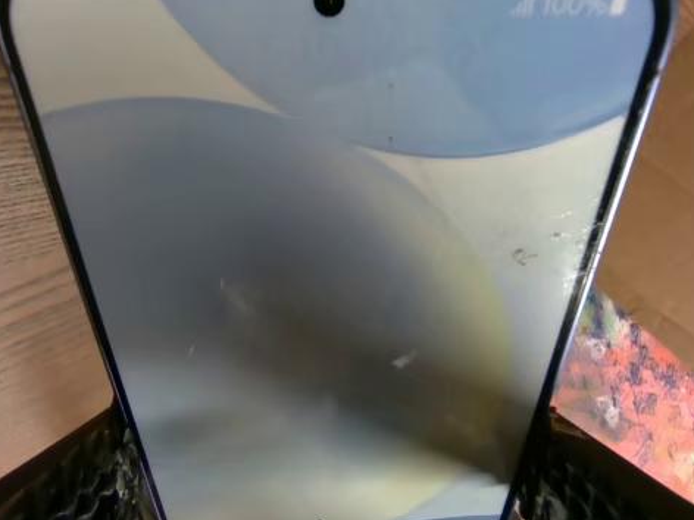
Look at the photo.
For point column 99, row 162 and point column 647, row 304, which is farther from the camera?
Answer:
point column 647, row 304
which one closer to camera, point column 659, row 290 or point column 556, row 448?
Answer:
Point column 556, row 448 is closer to the camera.
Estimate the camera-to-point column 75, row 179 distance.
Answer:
The depth is 6 centimetres.
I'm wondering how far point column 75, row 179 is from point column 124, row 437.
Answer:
Close to 5 centimetres.
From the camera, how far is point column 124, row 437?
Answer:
8 centimetres, roughly.
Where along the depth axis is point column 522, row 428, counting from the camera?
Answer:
9 centimetres or so.
